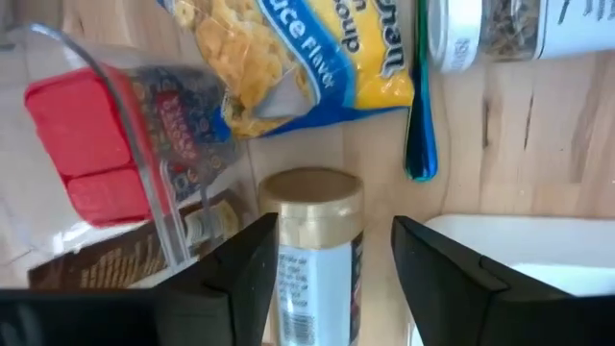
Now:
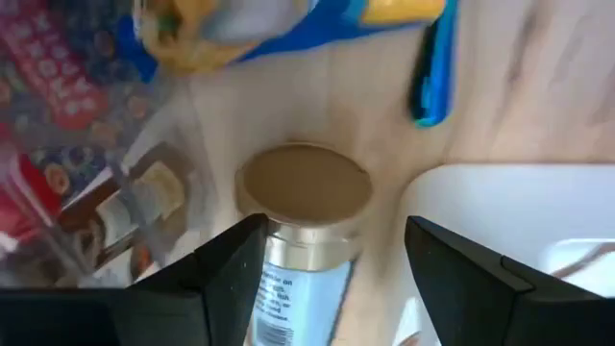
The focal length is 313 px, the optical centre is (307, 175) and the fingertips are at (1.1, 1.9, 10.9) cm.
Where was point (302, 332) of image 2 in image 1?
[318, 316]
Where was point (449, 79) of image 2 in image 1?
[433, 145]
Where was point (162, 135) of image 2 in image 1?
[229, 185]
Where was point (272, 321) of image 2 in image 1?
[293, 308]
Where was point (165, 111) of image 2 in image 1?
[233, 168]
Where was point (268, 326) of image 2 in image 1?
[290, 315]
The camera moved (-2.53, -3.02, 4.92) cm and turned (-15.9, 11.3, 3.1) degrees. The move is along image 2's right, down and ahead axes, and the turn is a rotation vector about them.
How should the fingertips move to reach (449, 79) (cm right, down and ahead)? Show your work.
In image 1: (433, 145)
Lens distortion: small
Without the rotation = (433, 145) rotated by (15.9, -11.3, -3.1) degrees = (367, 51)
Shift in x = 367 − 449 = -82 px
Pixels from centre = 367 − 307 = 60 px
Depth = (focal length × move right − pixels from centre × move ahead) / shift = (313 × (-2.53) − 60 × 4.92) / (-82) = (-791.89 − 295.2) / (-82) = -1087.09 / (-82) = 13.3 cm
Right of the camera = (x − centre x) × depth / focal length = (449 − 307) × 13.3 / 313 = 6.0 cm
Down from the camera = (y − centre y) × depth / focal length = (79 − 175) × 13.3 / 313 = -4.1 cm
Offset = (right, down, depth) − fingertips = (6.0, -4.1, 13.3) − (1.1, 1.9, 10.9) = (4.9, -6.0, 2.4) cm
Between the fingers? no
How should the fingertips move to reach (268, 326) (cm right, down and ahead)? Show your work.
In image 1: (290, 315)
Lens distortion: small
Without the rotation = (290, 315) rotated by (15.9, -11.3, -3.1) degrees = (235, 225)
Shift in y = 225 − 326 = -101 px
Pixels from centre = 225 − 175 = 50 px
Depth = (focal length × move down − pixels from centre × move ahead) / shift = (313 × (-3.02) − 50 × 4.92) / (-101) = (-945.26 − 246) / (-101) = -1191.26 / (-101) = 11.8 cm
Right of the camera = (x − centre x) × depth / focal length = (268 − 307) × 11.8 / 313 = -1.5 cm
Down from the camera = (y − centre y) × depth / focal length = (326 − 175) × 11.8 / 313 = 5.7 cm
Offset = (right, down, depth) − fingertips = (-1.5, 5.7, 11.8) − (1.1, 1.9, 10.9) = (-2.6, 3.8, 0.9) cm
Between the fingers? no
